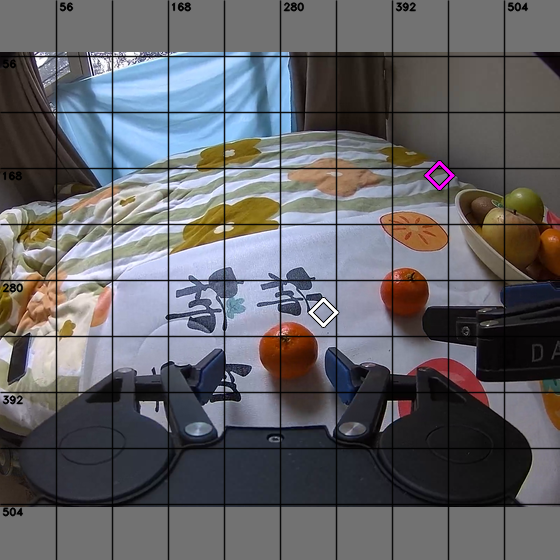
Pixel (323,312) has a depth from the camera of 20 cm.
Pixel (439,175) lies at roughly 69 cm from the camera.
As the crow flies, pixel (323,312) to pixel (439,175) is 83 cm.
